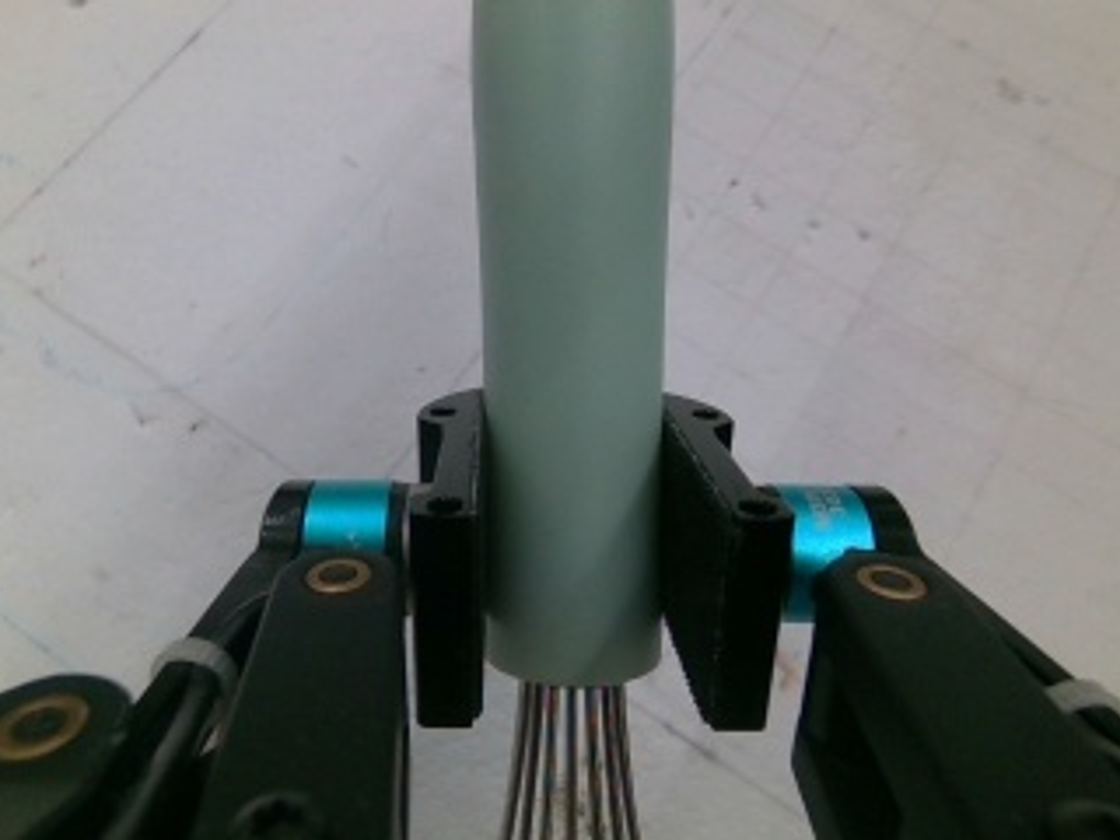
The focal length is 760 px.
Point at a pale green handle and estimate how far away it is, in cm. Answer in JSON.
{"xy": [572, 57], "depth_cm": 8.1}
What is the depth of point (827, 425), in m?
0.196
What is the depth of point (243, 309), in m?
0.200
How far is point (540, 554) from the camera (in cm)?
9.5
